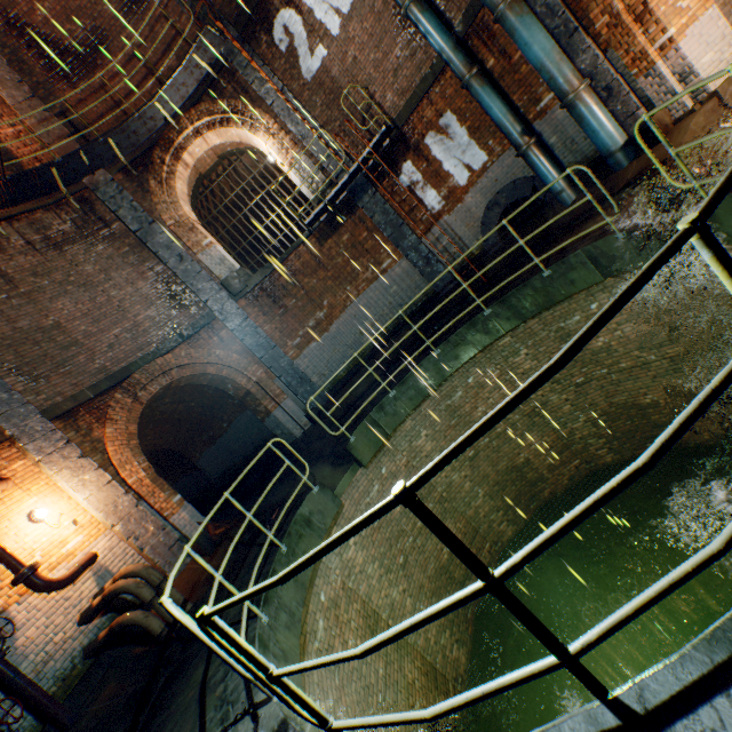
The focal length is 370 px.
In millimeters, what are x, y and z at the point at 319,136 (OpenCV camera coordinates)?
(-1294, -6408, 10227)

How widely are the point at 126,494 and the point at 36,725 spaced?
365 centimetres

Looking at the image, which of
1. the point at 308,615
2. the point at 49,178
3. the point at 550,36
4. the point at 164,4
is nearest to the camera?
the point at 308,615

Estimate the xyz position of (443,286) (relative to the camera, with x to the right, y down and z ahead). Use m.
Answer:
(2.37, -2.45, 11.26)

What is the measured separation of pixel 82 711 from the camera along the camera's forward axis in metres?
5.18

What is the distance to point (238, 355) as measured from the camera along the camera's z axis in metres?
11.0

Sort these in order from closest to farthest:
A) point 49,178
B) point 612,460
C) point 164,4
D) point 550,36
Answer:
point 550,36, point 612,460, point 49,178, point 164,4

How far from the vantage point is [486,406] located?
9070 mm

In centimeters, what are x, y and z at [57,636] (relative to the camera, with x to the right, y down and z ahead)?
(-488, 428, 579)

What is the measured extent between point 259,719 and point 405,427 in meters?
6.37

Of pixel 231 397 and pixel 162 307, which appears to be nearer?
pixel 162 307

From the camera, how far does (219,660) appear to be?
14.1 feet

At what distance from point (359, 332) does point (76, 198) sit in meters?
8.87

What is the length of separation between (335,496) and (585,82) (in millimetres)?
9485

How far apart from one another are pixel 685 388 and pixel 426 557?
20.9 ft

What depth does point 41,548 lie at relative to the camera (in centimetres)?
643

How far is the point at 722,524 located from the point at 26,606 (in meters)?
14.0

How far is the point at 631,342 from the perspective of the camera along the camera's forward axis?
7.15m

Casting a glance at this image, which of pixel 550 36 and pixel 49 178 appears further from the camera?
pixel 49 178

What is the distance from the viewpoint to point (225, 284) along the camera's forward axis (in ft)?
36.2

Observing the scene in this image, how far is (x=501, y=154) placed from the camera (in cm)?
923

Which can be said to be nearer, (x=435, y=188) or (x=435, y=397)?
(x=435, y=397)

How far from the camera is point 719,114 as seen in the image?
635cm
